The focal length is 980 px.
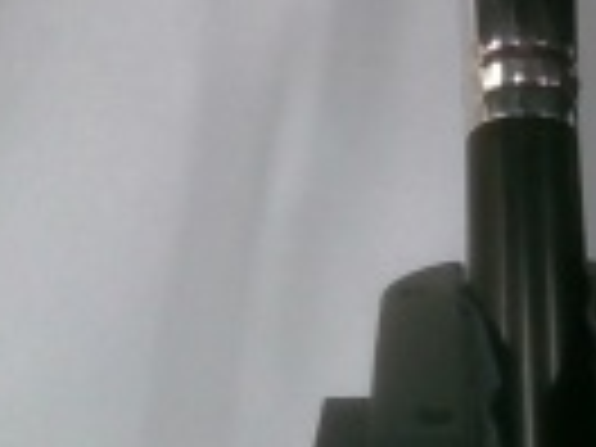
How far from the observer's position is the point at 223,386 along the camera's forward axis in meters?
0.168

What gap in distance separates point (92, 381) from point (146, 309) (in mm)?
15

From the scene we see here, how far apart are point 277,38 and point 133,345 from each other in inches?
2.63

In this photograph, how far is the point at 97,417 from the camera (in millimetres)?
166

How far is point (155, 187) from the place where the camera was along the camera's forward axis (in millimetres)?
184

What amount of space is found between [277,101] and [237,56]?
0.013 metres

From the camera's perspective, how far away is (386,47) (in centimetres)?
19.5

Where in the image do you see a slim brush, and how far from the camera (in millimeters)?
(526, 169), 93 millimeters

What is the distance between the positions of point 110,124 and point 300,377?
2.39 inches

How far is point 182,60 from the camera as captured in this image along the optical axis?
0.195 m

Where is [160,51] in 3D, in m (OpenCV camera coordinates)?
(-0.026, -0.033, 0.196)

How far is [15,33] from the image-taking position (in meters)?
0.199

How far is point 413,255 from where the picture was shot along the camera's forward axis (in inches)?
6.94

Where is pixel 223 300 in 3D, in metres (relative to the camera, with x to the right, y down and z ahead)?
(-0.012, 0.014, 0.174)

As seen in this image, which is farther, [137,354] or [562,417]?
[137,354]

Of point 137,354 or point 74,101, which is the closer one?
point 137,354

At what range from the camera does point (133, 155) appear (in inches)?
7.36
